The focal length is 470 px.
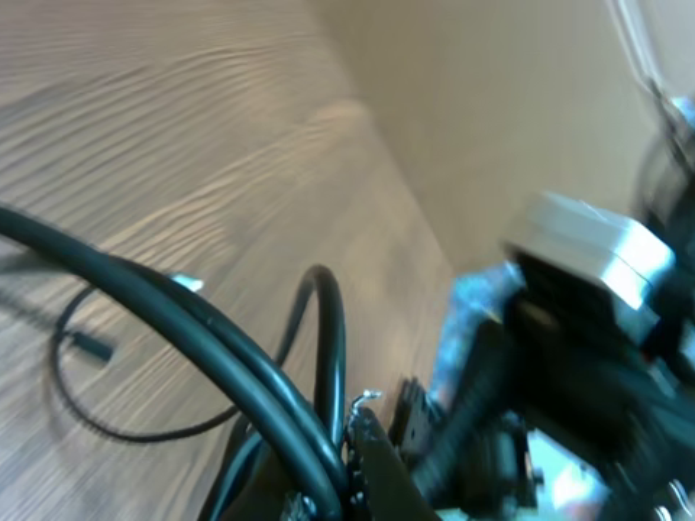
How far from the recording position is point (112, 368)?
320mm

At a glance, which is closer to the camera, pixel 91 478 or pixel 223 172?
pixel 91 478

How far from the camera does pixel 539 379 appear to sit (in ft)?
0.676

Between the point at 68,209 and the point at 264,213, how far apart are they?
0.218 meters

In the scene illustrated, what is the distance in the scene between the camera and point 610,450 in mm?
191

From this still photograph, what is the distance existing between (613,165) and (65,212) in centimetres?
84.7

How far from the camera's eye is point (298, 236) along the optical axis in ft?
1.850

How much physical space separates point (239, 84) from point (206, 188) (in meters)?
0.182

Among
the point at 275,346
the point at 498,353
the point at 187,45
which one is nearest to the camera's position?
the point at 498,353

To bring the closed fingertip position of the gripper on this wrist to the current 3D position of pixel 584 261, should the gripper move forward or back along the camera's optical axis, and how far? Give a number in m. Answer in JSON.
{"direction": "forward", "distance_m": 0.056}

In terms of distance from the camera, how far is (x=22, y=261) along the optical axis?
295 millimetres

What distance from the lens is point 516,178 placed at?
893mm

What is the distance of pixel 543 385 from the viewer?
0.206m

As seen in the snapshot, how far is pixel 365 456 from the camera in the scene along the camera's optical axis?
70 mm

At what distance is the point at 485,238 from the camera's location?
38.12 inches

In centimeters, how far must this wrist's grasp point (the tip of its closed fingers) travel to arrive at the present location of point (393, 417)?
53.8

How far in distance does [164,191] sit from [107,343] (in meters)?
0.149

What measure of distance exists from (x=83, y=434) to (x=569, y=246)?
0.296 metres

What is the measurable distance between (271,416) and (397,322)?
646mm

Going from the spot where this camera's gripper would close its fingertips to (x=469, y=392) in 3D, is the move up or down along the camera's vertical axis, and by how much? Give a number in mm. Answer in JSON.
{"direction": "down", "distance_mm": 21}

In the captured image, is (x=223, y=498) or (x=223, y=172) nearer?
(x=223, y=498)

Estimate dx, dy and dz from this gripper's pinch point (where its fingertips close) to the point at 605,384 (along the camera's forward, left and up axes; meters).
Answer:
(0.087, -0.102, -0.014)

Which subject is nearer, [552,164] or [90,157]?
[90,157]

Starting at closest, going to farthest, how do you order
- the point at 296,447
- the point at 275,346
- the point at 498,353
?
the point at 296,447 < the point at 498,353 < the point at 275,346

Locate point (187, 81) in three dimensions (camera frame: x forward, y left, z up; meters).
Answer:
(0.489, 0.168, 0.187)

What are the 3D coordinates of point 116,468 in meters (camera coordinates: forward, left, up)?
(0.299, 0.149, -0.134)

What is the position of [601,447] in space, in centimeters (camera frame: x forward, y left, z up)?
(19.4, -10.5, -7.7)
